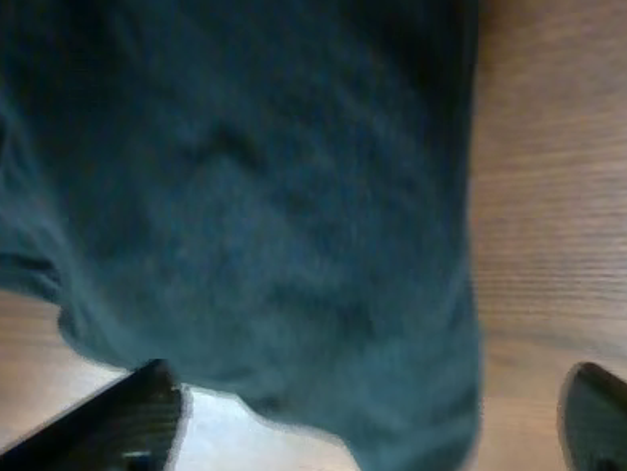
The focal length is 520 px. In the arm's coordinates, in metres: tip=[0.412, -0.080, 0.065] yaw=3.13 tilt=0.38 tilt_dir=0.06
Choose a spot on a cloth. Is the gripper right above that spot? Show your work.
Cloth: pixel (218, 151)
Spot straight below the gripper: (451, 234)
Offset right in the image ≈ -0.072 m
Offset up in the image ≈ 0.017 m
Image right, in the arm's axes = (cos(yaw), sin(yaw)) = (cos(3.13), sin(3.13)) = (-1.000, 0.012)
Image up, in the arm's axes = (-sin(yaw), cos(yaw)) = (-0.012, -1.000)
Move = offset right × image right + offset up × image up = -0.072 × (-1.000, 0.012) + 0.017 × (-0.012, -1.000) = (0.072, -0.018) m
New position = tip + move = (0.412, -0.080) + (0.072, -0.018) = (0.484, -0.098) m
Length of the move = √(0.072² + (-0.018)²) = 0.074 m
Lined up (within 0.02 m)? 0.074 ≥ 0.02, so no
